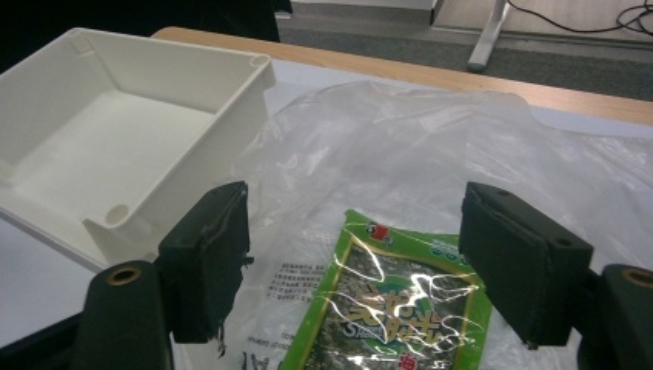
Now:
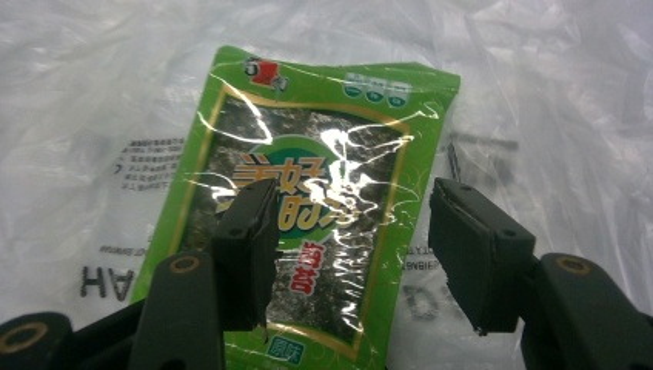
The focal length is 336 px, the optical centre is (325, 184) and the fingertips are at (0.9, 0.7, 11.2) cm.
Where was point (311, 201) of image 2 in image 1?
[408, 322]
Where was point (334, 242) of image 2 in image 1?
[424, 355]
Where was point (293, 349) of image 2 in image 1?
out of view
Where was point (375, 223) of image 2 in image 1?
[453, 345]
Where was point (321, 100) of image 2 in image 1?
[414, 255]
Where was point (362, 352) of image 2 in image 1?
out of view
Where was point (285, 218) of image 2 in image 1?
[389, 332]
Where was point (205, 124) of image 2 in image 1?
[336, 260]
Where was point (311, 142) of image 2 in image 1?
[407, 281]
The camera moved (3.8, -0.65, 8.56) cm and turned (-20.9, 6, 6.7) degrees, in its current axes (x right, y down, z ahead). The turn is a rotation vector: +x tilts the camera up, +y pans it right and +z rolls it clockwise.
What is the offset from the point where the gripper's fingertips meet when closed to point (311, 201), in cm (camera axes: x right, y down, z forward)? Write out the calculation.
Match in image 1: (408, 322)
Lens distortion: small
With the camera's turn undone = (408, 322) rotated by (20.9, -6, -6.7) degrees = (374, 184)
Parallax in x = 374 - 311 = 63 px
Pixels from centre = 374 - 325 = 49 px
Depth = (focal length * move right - pixels from centre * move ahead) / parallax = (336 * 3.8 - 49 * 8.56) / 63 = (1276.8 - 419.44) / 63 = 857.36 / 63 = 13.6 cm
Right of the camera = (x - centre x) * depth / focal length = (311 - 325) * 13.6 / 336 = -0.6 cm
Down from the camera = (y - centre y) * depth / focal length = (201 - 184) * 13.6 / 336 = 0.7 cm
From the fingertips = (right, down, depth) - fingertips = (-0.6, 0.7, 13.6) - (0.9, 0.7, 11.2) = (-1.5, 0.0, 2.4) cm
Between the fingers? no
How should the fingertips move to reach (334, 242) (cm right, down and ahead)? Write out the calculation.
Match in image 1: (424, 355)
Lens distortion: small
With the camera's turn undone = (424, 355) rotated by (20.9, -6, -6.7) degrees = (389, 209)
Parallax in x = 389 - 334 = 55 px
Pixels from centre = 389 - 325 = 64 px
Depth = (focal length * move right - pixels from centre * move ahead) / parallax = (336 * 3.8 - 64 * 8.56) / 55 = (1276.8 - 547.84) / 55 = 728.96 / 55 = 13.3 cm
Right of the camera = (x - centre x) * depth / focal length = (334 - 325) * 13.3 / 336 = 0.4 cm
Down from the camera = (y - centre y) * depth / focal length = (242 - 184) * 13.3 / 336 = 2.3 cm
From the fingertips = (right, down, depth) - fingertips = (0.4, 2.3, 13.3) - (0.9, 0.7, 11.2) = (-0.5, 1.6, 2.1) cm
Between the fingers? no
